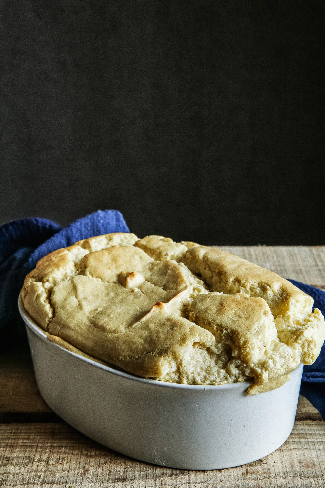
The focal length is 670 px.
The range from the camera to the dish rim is 0.521 metres.
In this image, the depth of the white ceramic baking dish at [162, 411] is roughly 0.525 metres.
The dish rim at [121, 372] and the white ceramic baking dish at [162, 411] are 0.045 metres apart.
